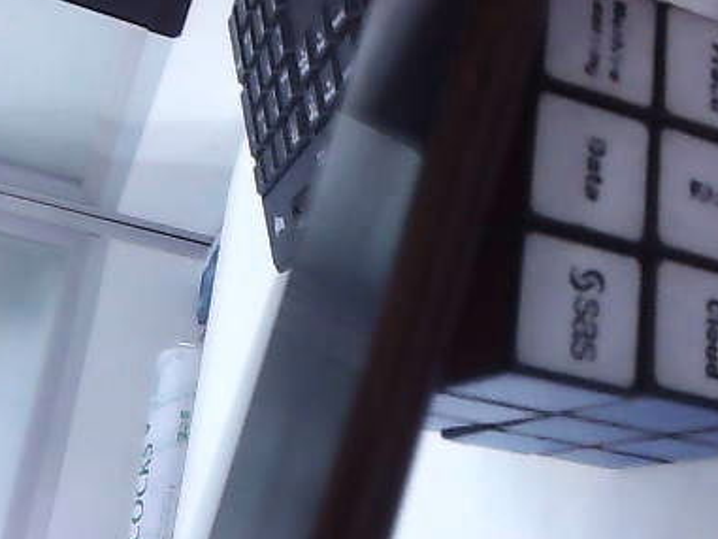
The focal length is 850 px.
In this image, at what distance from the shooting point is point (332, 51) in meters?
0.326

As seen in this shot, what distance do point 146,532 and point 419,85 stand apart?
2.010 ft

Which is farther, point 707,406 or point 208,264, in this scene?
point 208,264

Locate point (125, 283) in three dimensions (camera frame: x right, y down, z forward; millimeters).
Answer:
(-225, 13, 816)

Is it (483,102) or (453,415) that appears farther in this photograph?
(453,415)

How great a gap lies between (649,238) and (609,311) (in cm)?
1.2

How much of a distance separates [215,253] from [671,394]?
750 millimetres

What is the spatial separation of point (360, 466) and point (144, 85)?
0.586 m

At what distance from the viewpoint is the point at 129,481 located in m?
0.754

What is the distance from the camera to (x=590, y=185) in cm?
11.1

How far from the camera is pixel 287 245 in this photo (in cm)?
39.9

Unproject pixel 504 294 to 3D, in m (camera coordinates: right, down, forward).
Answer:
(0.017, 0.003, 0.104)

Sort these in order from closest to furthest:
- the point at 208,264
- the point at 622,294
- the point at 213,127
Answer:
1. the point at 622,294
2. the point at 213,127
3. the point at 208,264

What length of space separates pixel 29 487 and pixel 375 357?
2.393ft

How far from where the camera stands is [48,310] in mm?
782

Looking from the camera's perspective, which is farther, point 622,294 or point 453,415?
point 453,415

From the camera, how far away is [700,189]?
0.118m

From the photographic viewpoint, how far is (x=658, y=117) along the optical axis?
0.118 meters

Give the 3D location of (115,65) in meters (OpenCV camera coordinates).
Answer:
(-0.172, -0.144, 0.612)

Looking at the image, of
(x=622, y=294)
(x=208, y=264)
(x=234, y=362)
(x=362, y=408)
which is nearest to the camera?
(x=362, y=408)

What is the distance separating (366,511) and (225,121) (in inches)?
23.55

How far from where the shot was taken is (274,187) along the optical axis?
40.4 cm

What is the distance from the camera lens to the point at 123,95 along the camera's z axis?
2.096ft
